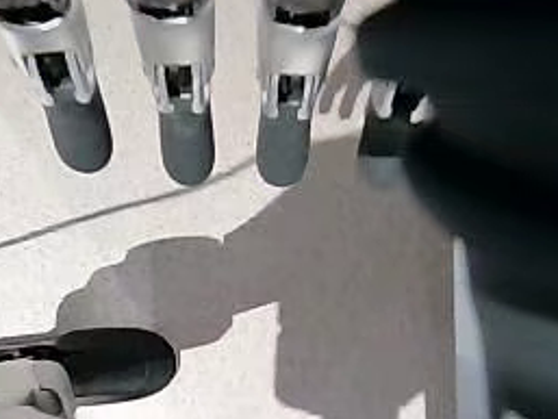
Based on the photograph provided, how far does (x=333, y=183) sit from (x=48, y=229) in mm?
290

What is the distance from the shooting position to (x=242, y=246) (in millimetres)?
679

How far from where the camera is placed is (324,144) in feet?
2.324

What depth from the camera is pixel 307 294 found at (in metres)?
0.686

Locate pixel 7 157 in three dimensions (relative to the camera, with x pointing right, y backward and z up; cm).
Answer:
(-26.0, -63.8, 4.9)

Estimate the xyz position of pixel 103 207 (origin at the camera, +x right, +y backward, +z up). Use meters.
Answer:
(-0.175, -0.654, 0.002)

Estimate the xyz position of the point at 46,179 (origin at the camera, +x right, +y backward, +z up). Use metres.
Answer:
(-0.226, -0.644, 0.029)

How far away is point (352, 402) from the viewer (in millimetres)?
681

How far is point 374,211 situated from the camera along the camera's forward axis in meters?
0.711

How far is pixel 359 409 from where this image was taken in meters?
0.682

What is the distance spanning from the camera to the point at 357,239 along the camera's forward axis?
2.306 ft

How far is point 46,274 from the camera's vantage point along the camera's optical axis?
62.7 centimetres

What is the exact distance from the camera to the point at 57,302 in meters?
0.623
